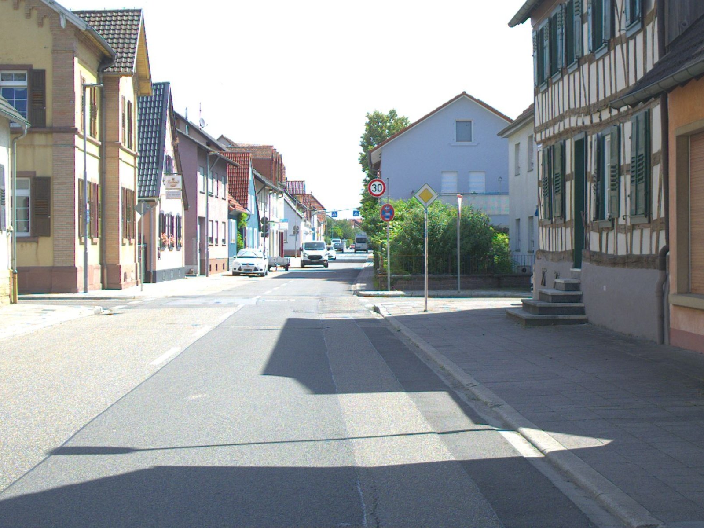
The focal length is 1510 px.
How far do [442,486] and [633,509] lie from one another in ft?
4.27

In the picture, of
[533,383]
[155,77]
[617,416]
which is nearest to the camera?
[617,416]

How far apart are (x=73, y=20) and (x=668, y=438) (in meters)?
37.1

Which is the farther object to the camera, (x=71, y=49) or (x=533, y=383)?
(x=71, y=49)

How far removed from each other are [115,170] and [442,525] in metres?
45.5

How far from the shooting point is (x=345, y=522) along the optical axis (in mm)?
8293

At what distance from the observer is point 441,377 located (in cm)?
1727

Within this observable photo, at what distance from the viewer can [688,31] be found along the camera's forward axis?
64.7ft

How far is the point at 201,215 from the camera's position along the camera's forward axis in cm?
7802

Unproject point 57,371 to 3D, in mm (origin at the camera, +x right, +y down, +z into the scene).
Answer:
(-3544, 1281, 18090)

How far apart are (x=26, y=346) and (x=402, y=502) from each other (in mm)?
15207

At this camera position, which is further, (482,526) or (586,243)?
(586,243)

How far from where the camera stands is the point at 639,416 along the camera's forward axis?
13.0m

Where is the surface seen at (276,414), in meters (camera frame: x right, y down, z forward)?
(-0.67, 1.33, 13.37)

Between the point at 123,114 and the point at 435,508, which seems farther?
the point at 123,114

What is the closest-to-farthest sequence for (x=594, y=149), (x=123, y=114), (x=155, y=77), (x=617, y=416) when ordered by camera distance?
(x=617, y=416) → (x=594, y=149) → (x=123, y=114) → (x=155, y=77)

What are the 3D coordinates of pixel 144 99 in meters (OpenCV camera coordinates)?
(-7.86, -6.19, 57.13)

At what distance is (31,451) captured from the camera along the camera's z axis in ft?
35.3

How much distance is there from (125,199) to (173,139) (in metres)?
13.0

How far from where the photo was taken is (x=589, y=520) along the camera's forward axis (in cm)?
829

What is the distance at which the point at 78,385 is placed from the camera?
52.9 feet

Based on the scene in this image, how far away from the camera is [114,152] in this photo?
172 feet

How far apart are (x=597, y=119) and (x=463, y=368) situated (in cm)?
978
